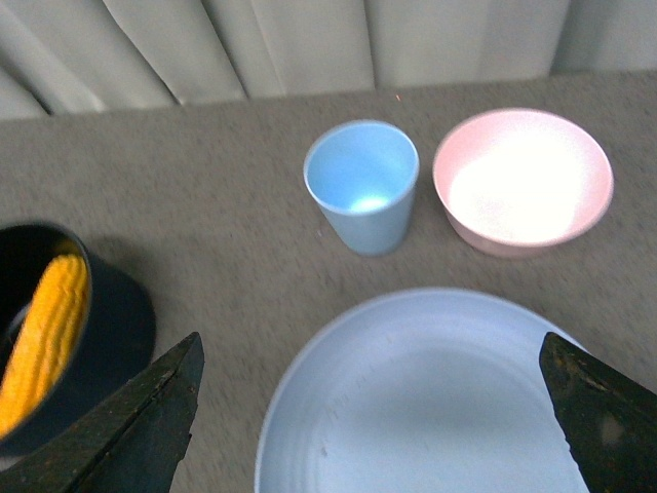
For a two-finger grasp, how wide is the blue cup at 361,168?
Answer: I'd estimate 7.5 centimeters.
